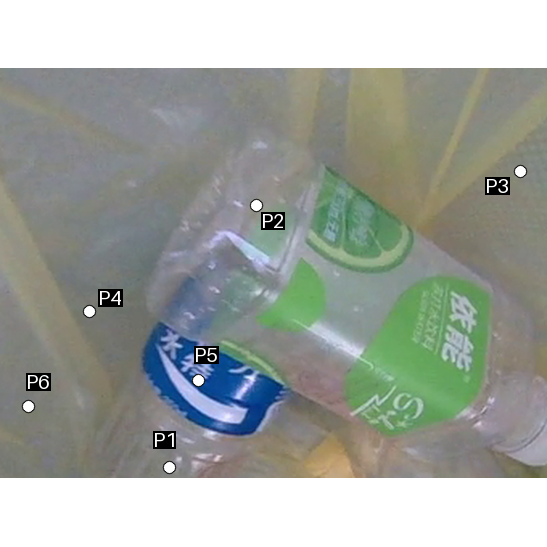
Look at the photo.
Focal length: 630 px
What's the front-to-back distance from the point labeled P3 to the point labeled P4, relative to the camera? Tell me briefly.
By about 81 mm.
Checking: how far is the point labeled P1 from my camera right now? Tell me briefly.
Close to 262 mm.
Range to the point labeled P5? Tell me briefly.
241 mm, roughly.
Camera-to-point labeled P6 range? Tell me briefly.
The depth is 236 mm.
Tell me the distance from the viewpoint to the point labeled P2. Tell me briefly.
It's 179 mm away.
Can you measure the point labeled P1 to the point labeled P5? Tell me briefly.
Around 48 mm.
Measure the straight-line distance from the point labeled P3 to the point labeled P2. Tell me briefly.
Straight line: 71 mm.
